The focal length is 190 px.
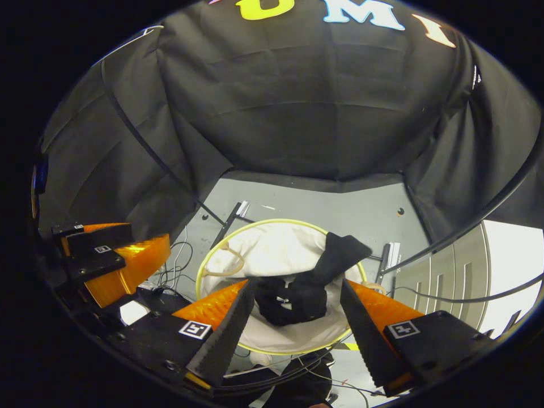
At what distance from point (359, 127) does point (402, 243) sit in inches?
25.75

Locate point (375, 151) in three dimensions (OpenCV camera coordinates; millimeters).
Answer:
(515, -312, 771)

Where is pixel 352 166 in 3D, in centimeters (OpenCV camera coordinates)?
(43.8, -23.7, 90.8)

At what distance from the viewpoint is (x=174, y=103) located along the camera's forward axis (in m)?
0.69

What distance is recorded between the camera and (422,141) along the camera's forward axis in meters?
0.63

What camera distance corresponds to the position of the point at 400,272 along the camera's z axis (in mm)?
529

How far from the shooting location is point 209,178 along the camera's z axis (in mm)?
1100

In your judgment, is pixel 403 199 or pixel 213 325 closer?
pixel 213 325

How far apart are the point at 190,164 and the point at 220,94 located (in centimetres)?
48.5

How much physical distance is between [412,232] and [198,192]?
124.9cm

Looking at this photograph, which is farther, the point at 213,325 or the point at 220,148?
the point at 220,148

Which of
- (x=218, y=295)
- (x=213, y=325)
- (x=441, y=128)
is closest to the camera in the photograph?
(x=213, y=325)

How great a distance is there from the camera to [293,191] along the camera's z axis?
103.1 centimetres

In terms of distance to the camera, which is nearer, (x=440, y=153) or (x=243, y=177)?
(x=440, y=153)

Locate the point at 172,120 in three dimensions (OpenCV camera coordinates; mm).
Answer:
(-533, -481, 744)

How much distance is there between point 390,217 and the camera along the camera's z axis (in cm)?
78.9

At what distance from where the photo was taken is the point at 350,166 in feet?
2.97

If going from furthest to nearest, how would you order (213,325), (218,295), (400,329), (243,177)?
(243,177), (218,295), (213,325), (400,329)

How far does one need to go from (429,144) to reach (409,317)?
1011 mm

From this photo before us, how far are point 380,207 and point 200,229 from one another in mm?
1013

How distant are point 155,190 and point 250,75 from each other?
0.76 m

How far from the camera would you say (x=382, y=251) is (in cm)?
69.9

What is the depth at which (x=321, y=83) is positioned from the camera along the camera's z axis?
51.6cm
